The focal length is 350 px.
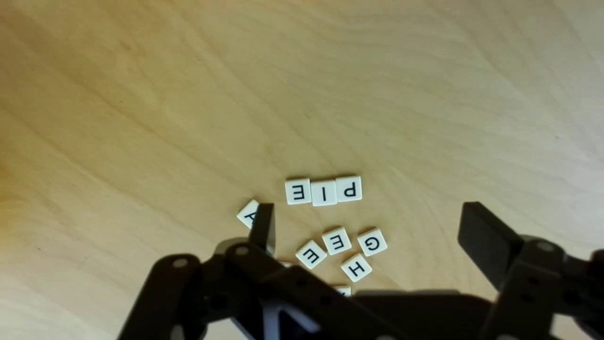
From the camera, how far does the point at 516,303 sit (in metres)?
0.082

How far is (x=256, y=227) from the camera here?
0.133 m

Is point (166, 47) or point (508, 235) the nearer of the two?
point (508, 235)

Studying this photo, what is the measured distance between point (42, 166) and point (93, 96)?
0.070 metres

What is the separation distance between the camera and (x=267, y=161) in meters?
0.255

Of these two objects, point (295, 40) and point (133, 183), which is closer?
point (295, 40)

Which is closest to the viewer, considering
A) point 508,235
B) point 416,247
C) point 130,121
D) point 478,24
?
point 508,235

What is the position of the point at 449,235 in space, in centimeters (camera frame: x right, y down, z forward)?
(11.4, 4.9, 27.2)

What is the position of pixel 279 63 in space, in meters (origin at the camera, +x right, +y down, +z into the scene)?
(-0.017, -0.074, 0.235)

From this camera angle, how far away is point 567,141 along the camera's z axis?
0.818 feet

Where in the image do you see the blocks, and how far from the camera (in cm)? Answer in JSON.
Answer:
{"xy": [337, 240], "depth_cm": 26.9}

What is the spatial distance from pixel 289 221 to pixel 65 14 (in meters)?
0.207

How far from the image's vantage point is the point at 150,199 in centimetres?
26.5

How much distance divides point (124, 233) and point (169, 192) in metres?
0.052

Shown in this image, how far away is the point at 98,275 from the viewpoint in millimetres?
284

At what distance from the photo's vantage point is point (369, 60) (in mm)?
234

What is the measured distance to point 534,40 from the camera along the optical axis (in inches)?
9.03

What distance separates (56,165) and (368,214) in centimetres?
23.6
